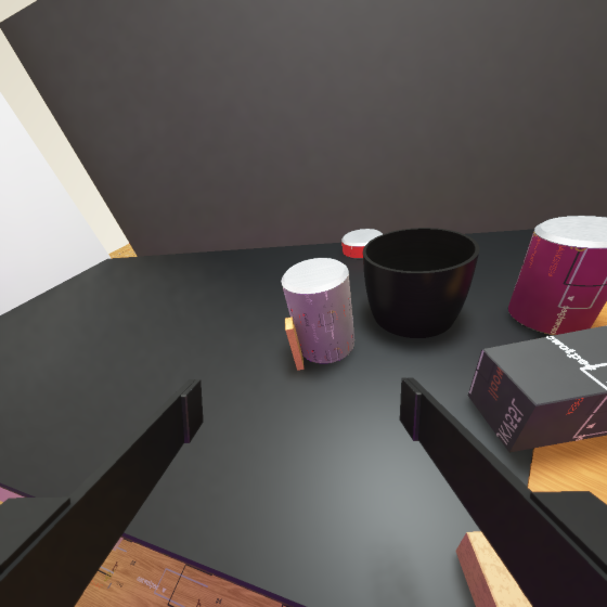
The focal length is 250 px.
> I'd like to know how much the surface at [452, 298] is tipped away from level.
about 87 degrees
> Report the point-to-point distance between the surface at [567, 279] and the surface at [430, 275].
about 5.0 in
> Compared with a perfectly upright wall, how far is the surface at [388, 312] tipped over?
about 7 degrees
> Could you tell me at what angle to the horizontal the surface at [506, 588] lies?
about 0 degrees
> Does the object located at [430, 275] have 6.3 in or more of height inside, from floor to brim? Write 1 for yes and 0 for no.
0
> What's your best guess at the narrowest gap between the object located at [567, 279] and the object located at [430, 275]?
about 1.9 in
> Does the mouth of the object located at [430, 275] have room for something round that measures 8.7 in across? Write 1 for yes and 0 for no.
0
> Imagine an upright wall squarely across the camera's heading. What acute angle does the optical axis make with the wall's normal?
about 34 degrees
